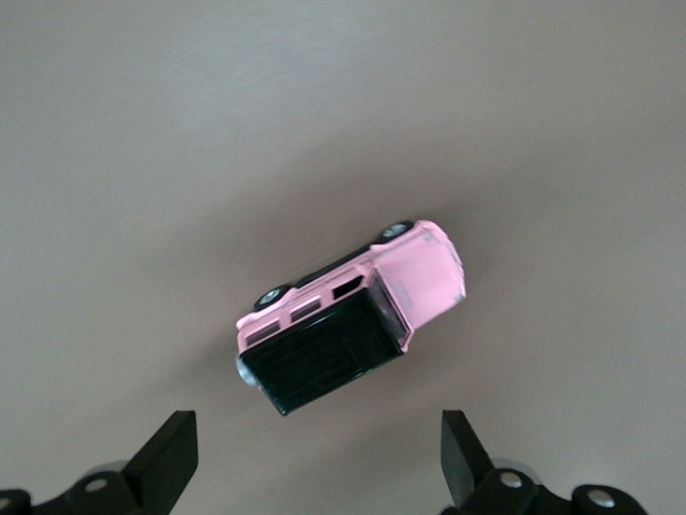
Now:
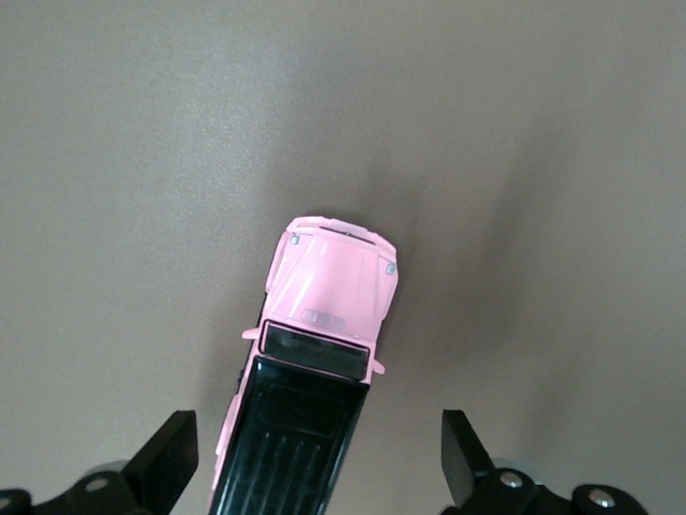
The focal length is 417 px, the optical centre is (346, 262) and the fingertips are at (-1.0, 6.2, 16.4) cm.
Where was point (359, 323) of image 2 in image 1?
[417, 312]
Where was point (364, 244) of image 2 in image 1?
[458, 272]
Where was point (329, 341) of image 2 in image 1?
[395, 310]
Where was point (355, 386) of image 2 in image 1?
[394, 348]
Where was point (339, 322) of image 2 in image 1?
[408, 303]
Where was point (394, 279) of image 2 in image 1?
[451, 304]
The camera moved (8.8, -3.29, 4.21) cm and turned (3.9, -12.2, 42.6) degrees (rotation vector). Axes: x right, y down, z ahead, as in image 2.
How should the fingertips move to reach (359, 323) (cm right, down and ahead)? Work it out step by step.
In image 1: (417, 312)
Lens distortion: small
Corrected for the turn = (417, 312) rotated by (-3.9, 12.2, -42.6) degrees = (533, 244)
Disparity in x = 533 - 359 = 174 px
Pixels from centre = 533 - 346 = 187 px
Depth = (focal length * move right - pixels from centre * move ahead) / disparity = (417 * 8.8 - 187 * 4.21) / 174 = (3669.6 - 787.27) / 174 = 2882.33 / 174 = 16.6 cm
Right of the camera = (x - centre x) * depth / focal length = (359 - 346) * 16.6 / 417 = 0.5 cm
Down from the camera = (y - centre y) * depth / focal length = (323 - 262) * 16.6 / 417 = 2.4 cm
Offset = (right, down, depth) - fingertips = (0.5, 2.4, 16.6) - (-1.0, 6.2, 16.4) = (1.5, -3.8, 0.2) cm
If I closed now, would that point be between the fingertips? no
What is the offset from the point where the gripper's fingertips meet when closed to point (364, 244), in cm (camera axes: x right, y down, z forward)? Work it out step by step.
In image 1: (458, 272)
Lens distortion: small
Corrected for the turn = (458, 272) rotated by (-3.9, 12.2, -42.6) degrees = (537, 182)
Disparity in x = 537 - 364 = 173 px
Pixels from centre = 537 - 346 = 191 px
Depth = (focal length * move right - pixels from centre * move ahead) / disparity = (417 * 8.8 - 191 * 4.21) / 173 = (3669.6 - 804.11) / 173 = 2865.49 / 173 = 16.6 cm
Right of the camera = (x - centre x) * depth / focal length = (364 - 346) * 16.6 / 417 = 0.7 cm
Down from the camera = (y - centre y) * depth / focal length = (244 - 262) * 16.6 / 417 = -0.7 cm
Offset = (right, down, depth) - fingertips = (0.7, -0.7, 16.6) - (-1.0, 6.2, 16.4) = (1.7, -6.9, 0.2) cm
If I closed now, would that point be between the fingertips? no
